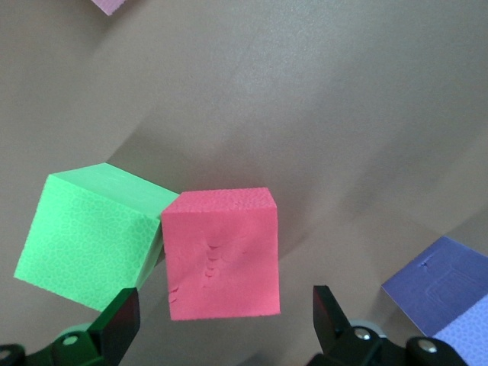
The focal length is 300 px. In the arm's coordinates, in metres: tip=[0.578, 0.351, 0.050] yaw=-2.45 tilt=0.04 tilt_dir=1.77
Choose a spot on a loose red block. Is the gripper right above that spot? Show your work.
Loose red block: at (220, 255)
Going straight down, the gripper lands at: (226, 291)
Gap right in the image ~ -0.001 m
Gap up in the image ~ 0.023 m
Image right, in the arm's axes = (cos(yaw), sin(yaw)) = (cos(-2.45), sin(-2.45)) = (-0.770, -0.638)
Image up, in the arm's axes = (-sin(yaw), cos(yaw)) = (0.638, -0.770)
Move = gap right * image right + gap up * image up = -0.001 * (-0.770, -0.638) + 0.023 * (0.638, -0.770) = (0.015, -0.017) m
Goal = tip + move = (0.578, 0.351) + (0.015, -0.017) = (0.593, 0.334) m
Distance to move = sqrt(0.015**2 + (-0.017)**2) = 0.023 m
Lined up (within 0.02 m)? 0.023 >= 0.02, so no
